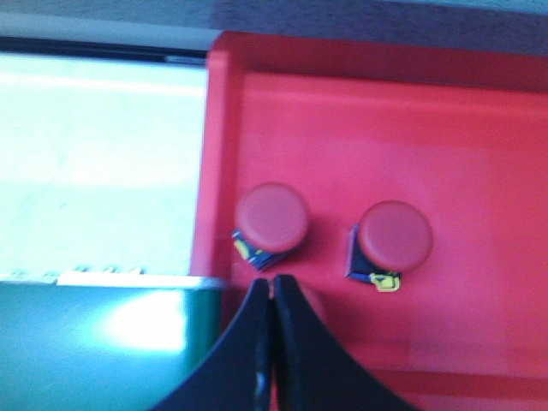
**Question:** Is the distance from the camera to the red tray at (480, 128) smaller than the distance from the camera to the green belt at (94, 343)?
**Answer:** Nope.

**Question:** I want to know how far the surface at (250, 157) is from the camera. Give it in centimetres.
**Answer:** 30.7 cm.

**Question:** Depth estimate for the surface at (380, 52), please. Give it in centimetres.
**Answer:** 30.1 cm.

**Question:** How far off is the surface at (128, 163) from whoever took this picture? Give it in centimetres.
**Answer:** 30.4 cm.

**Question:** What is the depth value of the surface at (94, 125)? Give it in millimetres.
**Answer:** 312 mm.

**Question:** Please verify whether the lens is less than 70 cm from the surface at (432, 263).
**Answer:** Yep.

